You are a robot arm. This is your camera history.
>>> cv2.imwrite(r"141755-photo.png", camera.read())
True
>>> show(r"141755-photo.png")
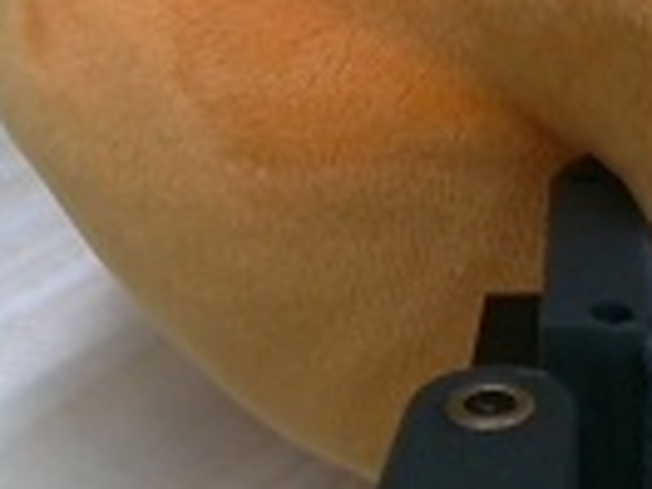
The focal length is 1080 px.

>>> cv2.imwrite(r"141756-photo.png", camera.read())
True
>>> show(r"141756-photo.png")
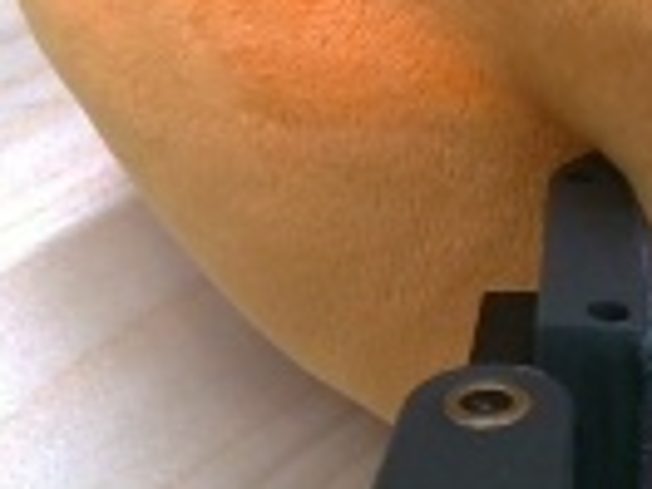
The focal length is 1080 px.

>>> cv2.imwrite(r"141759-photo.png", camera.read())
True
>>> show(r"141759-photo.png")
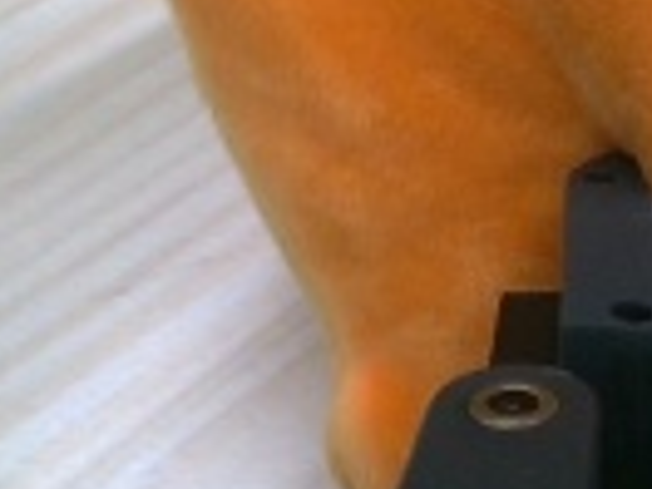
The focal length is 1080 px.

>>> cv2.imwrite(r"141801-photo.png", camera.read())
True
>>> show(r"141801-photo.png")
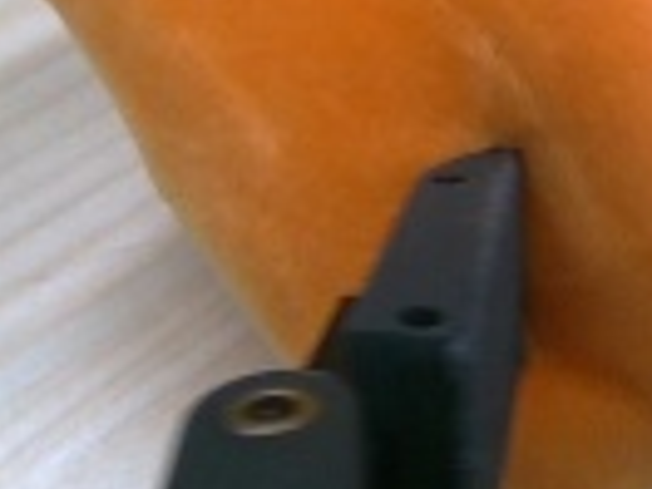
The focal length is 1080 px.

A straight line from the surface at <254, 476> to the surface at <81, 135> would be 5.4 inches long.
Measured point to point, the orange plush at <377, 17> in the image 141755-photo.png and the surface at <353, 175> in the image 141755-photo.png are 0.6 inches apart.
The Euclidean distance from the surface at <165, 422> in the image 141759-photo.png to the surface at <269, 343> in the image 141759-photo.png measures 0.7 inches.
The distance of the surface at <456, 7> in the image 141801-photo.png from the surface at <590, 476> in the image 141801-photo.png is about 1.8 inches.
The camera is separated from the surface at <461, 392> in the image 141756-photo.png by 2.9 inches.
